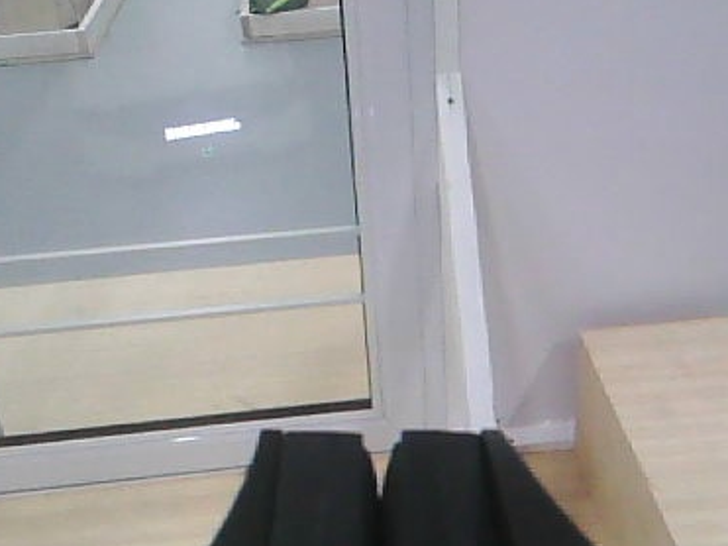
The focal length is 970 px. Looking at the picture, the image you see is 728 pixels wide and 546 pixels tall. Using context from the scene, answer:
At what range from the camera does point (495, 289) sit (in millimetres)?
1324

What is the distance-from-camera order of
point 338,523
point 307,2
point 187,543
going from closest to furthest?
1. point 338,523
2. point 307,2
3. point 187,543

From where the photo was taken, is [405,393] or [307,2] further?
[405,393]

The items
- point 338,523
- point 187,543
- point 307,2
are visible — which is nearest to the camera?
point 338,523

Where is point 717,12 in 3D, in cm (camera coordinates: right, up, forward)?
(43.1, 31.7, 117.1)

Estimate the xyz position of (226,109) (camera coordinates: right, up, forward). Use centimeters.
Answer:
(-16.9, 20.4, 120.9)

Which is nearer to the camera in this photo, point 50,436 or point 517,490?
point 517,490

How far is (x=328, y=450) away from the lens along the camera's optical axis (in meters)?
0.114

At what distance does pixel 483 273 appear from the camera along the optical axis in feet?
4.318

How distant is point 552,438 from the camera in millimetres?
1437

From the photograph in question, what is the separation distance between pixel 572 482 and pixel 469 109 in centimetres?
55.2

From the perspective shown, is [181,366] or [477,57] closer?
[477,57]

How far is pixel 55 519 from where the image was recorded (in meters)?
1.392

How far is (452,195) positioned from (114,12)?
1.487ft

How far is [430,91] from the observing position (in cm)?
118.9

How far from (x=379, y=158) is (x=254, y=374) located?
38.4 centimetres

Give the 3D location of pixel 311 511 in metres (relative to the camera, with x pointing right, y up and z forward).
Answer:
(-0.005, -0.024, 0.101)

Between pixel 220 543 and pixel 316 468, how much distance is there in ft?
0.050

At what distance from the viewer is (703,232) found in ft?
4.297

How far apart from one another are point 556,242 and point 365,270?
25.7 cm

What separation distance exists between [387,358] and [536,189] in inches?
12.61

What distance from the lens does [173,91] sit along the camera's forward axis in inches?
47.00

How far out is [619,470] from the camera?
1.189 metres
